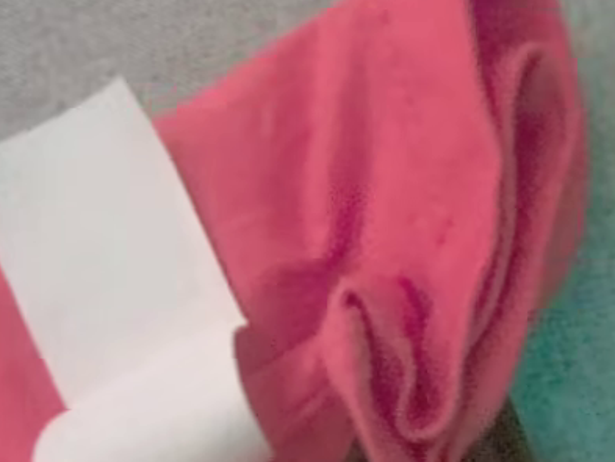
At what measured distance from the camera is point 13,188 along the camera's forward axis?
112 mm

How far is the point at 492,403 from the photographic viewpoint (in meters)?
0.083

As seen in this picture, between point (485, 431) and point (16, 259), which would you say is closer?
point (485, 431)

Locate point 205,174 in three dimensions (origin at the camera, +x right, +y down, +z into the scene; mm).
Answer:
(-13, -7, 107)

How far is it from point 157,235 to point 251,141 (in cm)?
1.7

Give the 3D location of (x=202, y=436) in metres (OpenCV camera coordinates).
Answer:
(-0.012, 0.024, 0.091)

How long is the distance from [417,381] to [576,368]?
0.082ft

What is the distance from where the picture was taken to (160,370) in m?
0.099

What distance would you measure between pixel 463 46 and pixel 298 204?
0.096 ft

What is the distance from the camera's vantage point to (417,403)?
8.4cm

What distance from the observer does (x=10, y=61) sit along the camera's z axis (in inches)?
6.23

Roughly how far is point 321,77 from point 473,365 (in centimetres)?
4.3

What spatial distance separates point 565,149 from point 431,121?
1.7cm

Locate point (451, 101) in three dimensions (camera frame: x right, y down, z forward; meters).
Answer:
(0.017, -0.015, 0.092)

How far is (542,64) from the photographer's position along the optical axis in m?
0.092

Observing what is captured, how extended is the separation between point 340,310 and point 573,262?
3.4 cm

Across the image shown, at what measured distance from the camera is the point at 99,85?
0.146m

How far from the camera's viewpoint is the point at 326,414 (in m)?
0.092

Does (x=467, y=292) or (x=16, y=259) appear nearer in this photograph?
(x=467, y=292)

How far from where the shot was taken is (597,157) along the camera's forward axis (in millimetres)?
104
